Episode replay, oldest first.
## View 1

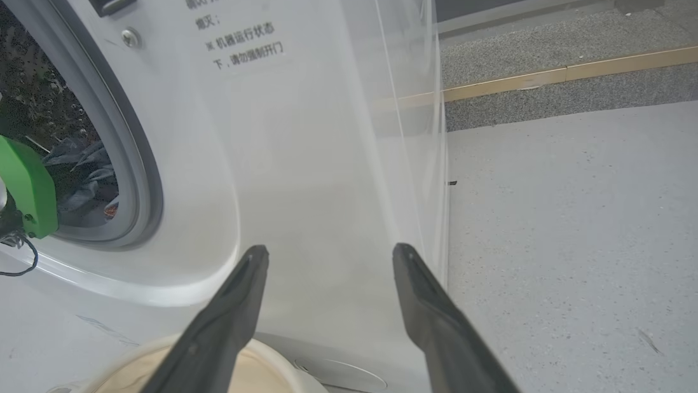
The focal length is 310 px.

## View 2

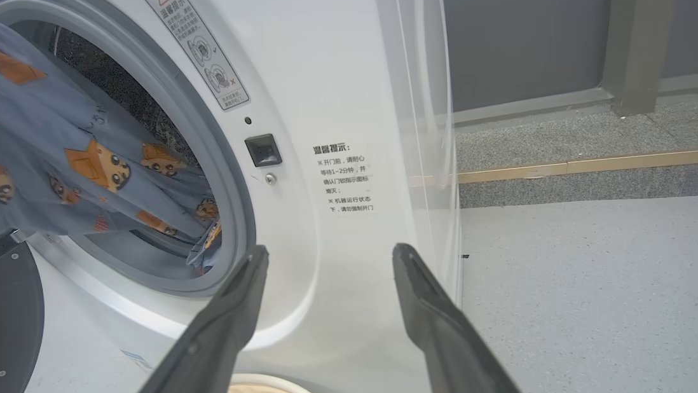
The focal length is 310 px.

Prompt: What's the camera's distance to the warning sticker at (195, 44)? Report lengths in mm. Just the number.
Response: 194

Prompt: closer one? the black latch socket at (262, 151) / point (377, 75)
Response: point (377, 75)

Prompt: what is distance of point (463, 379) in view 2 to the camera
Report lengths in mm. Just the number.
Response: 61

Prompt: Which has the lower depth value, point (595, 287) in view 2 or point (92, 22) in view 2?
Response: point (92, 22) in view 2

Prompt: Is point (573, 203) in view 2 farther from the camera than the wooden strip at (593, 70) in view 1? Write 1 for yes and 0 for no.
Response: 1

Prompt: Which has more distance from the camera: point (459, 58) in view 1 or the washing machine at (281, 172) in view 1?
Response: point (459, 58) in view 1

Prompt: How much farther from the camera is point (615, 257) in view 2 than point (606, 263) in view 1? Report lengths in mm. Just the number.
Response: 185

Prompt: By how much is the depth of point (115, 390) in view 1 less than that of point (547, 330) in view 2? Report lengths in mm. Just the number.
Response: 245

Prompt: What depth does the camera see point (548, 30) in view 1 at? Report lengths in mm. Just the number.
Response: 828

